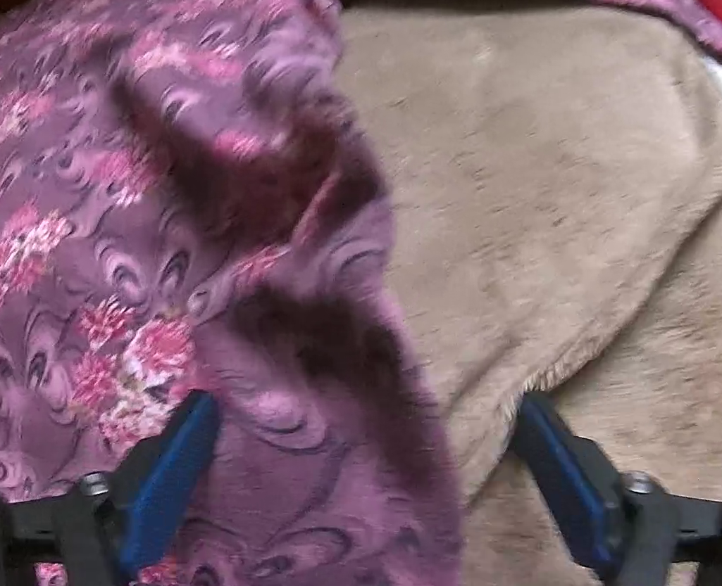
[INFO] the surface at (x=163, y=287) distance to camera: 134 mm
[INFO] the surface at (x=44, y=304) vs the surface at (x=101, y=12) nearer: the surface at (x=44, y=304)
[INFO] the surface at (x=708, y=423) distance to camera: 102 mm
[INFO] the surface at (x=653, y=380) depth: 112 mm
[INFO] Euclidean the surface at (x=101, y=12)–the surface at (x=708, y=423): 433 mm
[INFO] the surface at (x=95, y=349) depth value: 123 mm
